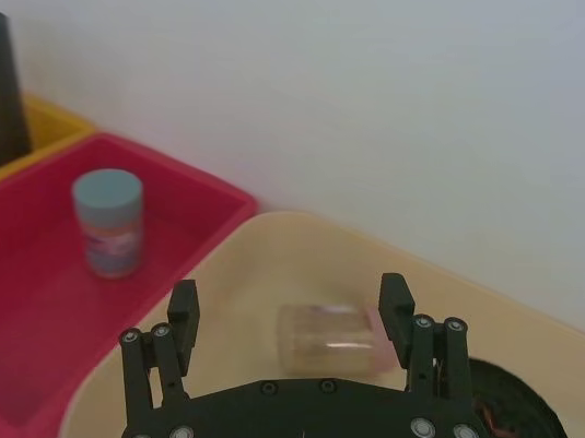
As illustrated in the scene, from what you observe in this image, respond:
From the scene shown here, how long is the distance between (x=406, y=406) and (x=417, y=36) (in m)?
0.221

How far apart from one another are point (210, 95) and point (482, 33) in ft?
0.648

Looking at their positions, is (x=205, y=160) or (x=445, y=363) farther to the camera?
(x=205, y=160)

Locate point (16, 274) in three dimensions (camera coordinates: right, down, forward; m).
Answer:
(-0.220, 0.045, 0.330)

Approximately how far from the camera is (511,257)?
1.014 feet

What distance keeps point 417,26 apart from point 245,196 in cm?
18.3

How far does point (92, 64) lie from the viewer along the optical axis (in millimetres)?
374

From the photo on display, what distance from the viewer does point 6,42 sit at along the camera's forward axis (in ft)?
1.066

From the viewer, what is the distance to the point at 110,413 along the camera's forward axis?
0.217m

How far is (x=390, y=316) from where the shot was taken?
0.534ft

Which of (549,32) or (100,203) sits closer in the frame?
(549,32)

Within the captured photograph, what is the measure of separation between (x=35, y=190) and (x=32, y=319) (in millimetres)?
105

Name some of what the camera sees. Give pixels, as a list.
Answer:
- clear jar (330,339)

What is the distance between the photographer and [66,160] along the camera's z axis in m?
0.358

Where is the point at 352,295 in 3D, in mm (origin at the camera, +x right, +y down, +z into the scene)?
(49, 63, 359)

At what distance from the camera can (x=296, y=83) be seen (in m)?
0.305

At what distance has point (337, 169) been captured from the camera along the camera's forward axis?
0.331 metres

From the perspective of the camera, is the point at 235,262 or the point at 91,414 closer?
the point at 91,414
